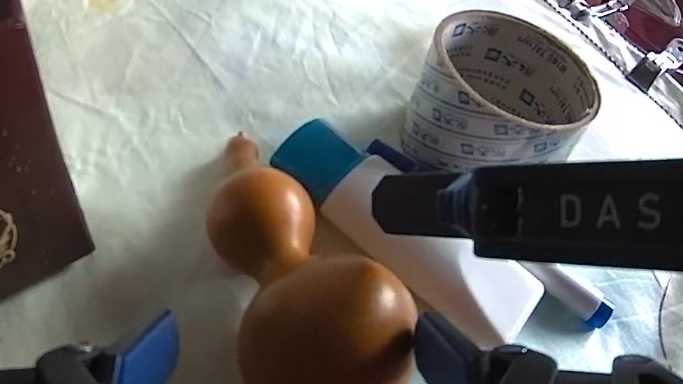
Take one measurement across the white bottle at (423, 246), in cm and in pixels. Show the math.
Physical size: about 12.3 cm
Opposite edges: (287, 139), (523, 324)
Size in pixels = sqrt((523 - 287)^2 + (324 - 139)^2) = 300 px
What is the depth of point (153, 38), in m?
0.287
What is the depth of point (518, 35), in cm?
26.7
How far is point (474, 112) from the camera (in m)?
0.221
